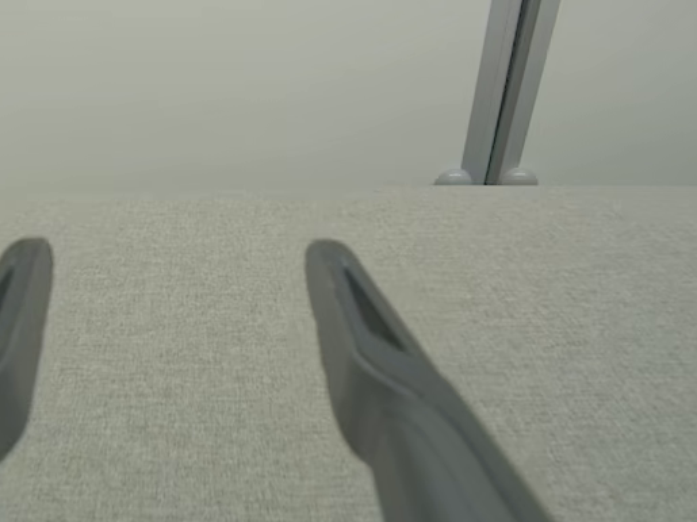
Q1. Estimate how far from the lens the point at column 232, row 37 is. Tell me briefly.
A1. Looks like 65.4 centimetres.

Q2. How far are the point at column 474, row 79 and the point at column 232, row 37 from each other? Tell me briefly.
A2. roughly 25.7 centimetres

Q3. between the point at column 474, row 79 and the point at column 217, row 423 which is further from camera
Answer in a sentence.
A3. I think the point at column 474, row 79.

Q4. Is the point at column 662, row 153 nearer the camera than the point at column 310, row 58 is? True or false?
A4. False

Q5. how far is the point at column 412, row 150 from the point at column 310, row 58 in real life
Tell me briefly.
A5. Approximately 15.7 centimetres.

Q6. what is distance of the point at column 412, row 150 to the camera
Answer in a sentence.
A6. I'd say 75.5 centimetres.

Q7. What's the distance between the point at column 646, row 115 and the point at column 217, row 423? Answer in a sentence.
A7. The distance is about 67.6 centimetres.

